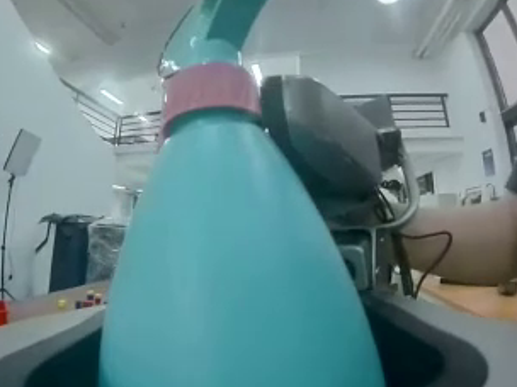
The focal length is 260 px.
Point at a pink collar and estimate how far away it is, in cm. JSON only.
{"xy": [211, 95], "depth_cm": 7.3}
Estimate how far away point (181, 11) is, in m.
4.411
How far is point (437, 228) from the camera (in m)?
0.224
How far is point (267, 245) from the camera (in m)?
0.052
